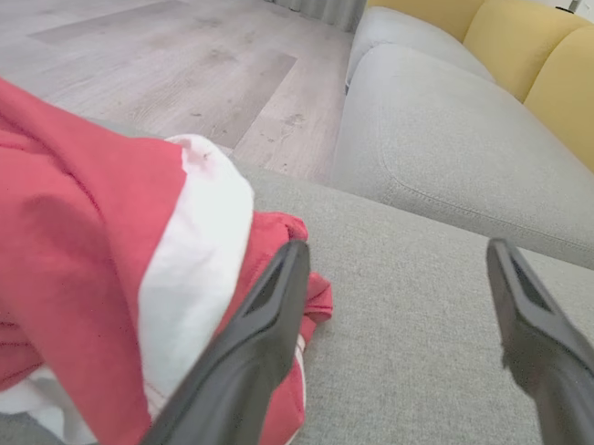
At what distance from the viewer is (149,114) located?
4.319 feet

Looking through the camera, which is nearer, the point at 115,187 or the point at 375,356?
the point at 115,187

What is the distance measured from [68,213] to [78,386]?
0.06 m

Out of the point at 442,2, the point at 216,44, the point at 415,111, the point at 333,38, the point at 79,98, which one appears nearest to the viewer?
the point at 415,111

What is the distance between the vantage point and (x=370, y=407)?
231mm

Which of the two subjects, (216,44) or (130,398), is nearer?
(130,398)

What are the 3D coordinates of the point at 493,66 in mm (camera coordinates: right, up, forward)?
(869, 707, 1856)

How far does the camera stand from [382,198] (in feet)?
2.00

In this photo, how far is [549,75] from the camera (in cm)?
136.9

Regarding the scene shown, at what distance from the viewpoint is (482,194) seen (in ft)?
2.00

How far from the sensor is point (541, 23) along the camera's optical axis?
1.54 metres

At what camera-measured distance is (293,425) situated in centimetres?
19.6

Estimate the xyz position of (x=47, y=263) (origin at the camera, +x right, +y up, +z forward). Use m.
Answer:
(-0.075, -0.013, 0.155)

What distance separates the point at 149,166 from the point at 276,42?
240.6 cm

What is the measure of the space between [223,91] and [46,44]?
20.66 inches

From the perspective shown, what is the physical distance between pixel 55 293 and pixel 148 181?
55 millimetres

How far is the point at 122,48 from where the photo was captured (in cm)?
168.1

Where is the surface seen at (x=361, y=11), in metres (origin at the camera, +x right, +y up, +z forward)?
(0.493, 1.620, 3.367)

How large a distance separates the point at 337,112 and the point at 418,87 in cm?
81.4

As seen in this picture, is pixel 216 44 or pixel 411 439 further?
pixel 216 44

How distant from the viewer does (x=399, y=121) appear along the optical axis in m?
0.78

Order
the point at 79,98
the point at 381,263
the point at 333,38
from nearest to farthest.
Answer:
the point at 381,263 < the point at 79,98 < the point at 333,38

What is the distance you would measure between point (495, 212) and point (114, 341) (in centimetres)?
54.9
